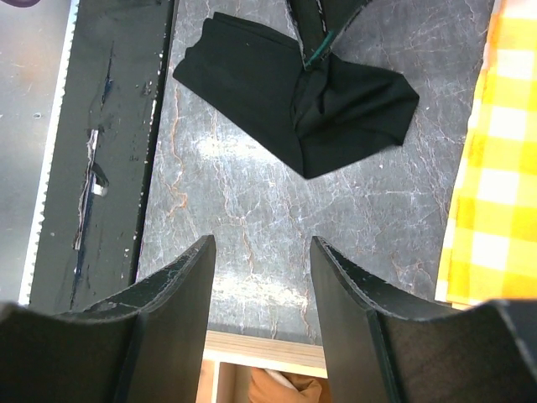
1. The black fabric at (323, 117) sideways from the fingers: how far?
That's 5.3 centimeters to the right.
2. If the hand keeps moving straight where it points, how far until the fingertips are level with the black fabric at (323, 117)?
16.5 centimeters or so.
